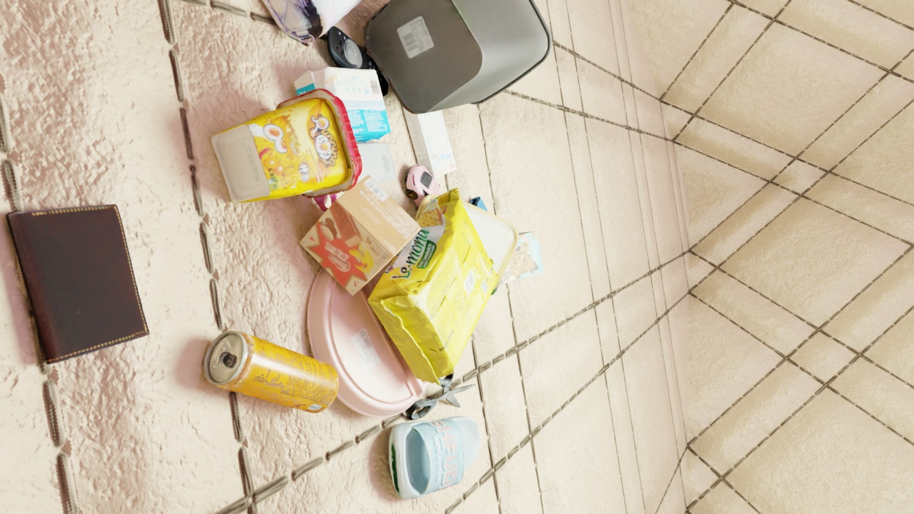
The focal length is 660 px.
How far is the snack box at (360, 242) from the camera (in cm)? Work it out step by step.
Edge pixels: (324, 269), (394, 199)
Real size ~ 11.9 cm
Size in the image = sqrt((394 - 324)**2 + (269 - 199)**2) = 99 px
Distance = focal length * real size / size in the image = 660 * 11.9 / 99 = 79.3 cm
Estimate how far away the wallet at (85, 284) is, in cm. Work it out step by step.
Edge pixels: (60, 209), (98, 350)
Real size ~ 12.2 cm
Size in the image = sqrt((98 - 60)**2 + (350 - 209)**2) = 146 px
Distance = focal length * real size / size in the image = 660 * 12.2 / 146 = 55.2 cm
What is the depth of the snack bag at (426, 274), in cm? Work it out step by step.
Edge pixels: (456, 189), (431, 382)
Real size ~ 26.2 cm
Size in the image = sqrt((456 - 431)**2 + (382 - 189)**2) = 195 px
Distance = focal length * real size / size in the image = 660 * 26.2 / 195 = 88.7 cm
